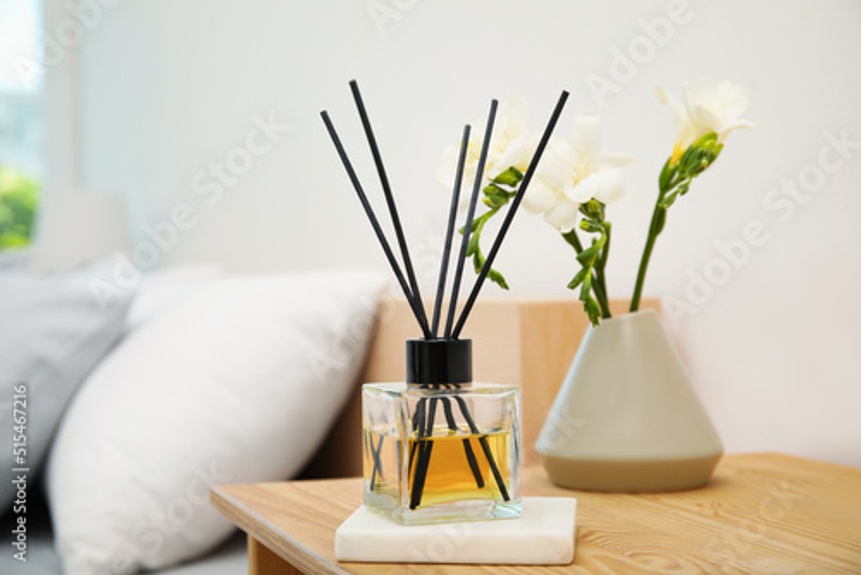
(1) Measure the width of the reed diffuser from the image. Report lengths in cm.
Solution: Roughly 7.3cm.
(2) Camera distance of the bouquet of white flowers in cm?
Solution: Roughly 76.7cm.
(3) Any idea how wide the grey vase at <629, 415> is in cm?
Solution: Roughly 10.1cm.
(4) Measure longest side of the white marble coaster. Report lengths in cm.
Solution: Roughly 11.2cm.
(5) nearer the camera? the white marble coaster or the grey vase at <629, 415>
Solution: The white marble coaster.
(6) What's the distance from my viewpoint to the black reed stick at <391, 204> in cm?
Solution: Roughly 70.1cm.
